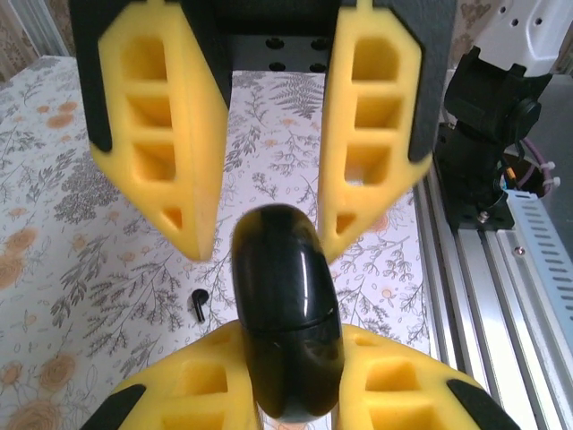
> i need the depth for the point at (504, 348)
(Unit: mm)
Looking through the camera, the point at (504, 348) is about 303mm away.
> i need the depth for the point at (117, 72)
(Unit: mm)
Looking through the camera, the point at (117, 72) is about 80mm away.
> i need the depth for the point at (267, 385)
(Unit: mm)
Looking through the camera, the point at (267, 385) is about 64mm away.
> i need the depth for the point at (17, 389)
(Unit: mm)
Looking through the camera, the point at (17, 389) is about 283mm away.
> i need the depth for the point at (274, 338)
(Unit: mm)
Looking through the camera, the point at (274, 338) is about 62mm away.
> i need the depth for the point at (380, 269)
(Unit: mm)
Looking through the camera, the point at (380, 269) is about 358mm away.
